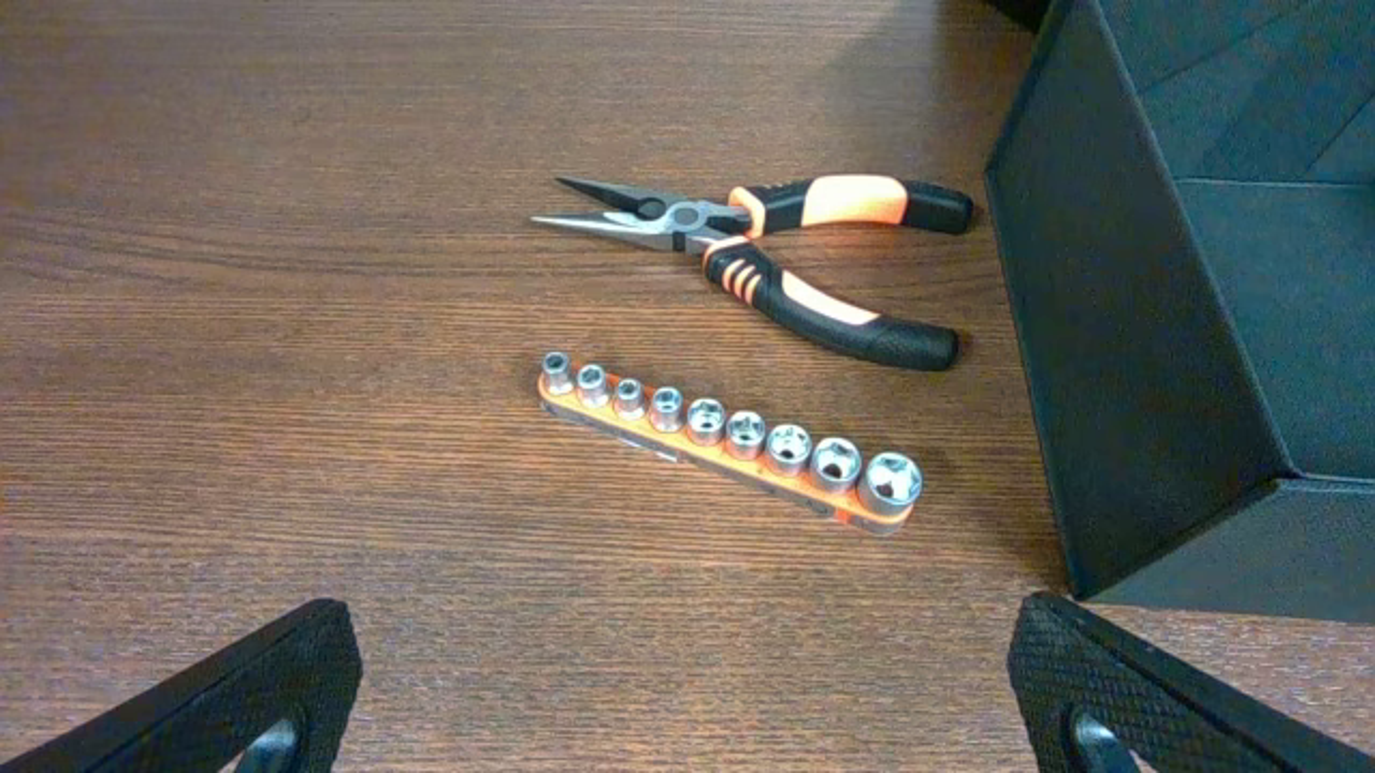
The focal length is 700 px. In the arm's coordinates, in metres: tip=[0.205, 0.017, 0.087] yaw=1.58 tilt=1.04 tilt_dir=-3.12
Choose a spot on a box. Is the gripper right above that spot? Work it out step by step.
Box: at (1242, 396)
Going straight down, the gripper lands at: (691, 732)
Error right in the image ~ 0.105 m
Error up in the image ~ 0.048 m
Image right, in the arm's axes = (cos(yaw), sin(yaw)) = (cos(1.58), sin(1.58)) = (-0.009, 1.000)
Image up, in the arm's axes = (-sin(yaw), cos(yaw)) = (-1.000, -0.009)
Move = error right * image right + error up * image up = 0.105 * (-0.009, 1.000) + 0.048 * (-1.000, -0.009) = (-0.049, 0.105) m
Goal = tip + move = (0.205, 0.017) + (-0.049, 0.105) = (0.156, 0.122) m
Length of the move = sqrt((-0.049)**2 + 0.105**2) = 0.116 m
Lined up (within 0.02 m)? 0.116 >= 0.02, so no
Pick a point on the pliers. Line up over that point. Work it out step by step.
Pliers: at (667, 222)
Going straight down, the gripper lands at: (691, 732)
Error right in the image ~ -0.010 m
Error up in the image ~ 0.172 m
Image right, in the arm's axes = (cos(yaw), sin(yaw)) = (cos(1.58), sin(1.58)) = (-0.009, 1.000)
Image up, in the arm's axes = (-sin(yaw), cos(yaw)) = (-1.000, -0.009)
Move = error right * image right + error up * image up = -0.010 * (-0.009, 1.000) + 0.172 * (-1.000, -0.009) = (-0.172, -0.012) m
Goal = tip + move = (0.205, 0.017) + (-0.172, -0.012) = (0.033, 0.005) m
Length of the move = sqrt((-0.172)**2 + (-0.012)**2) = 0.172 m
Already lined up (within 0.02 m)? 0.172 >= 0.02, so no
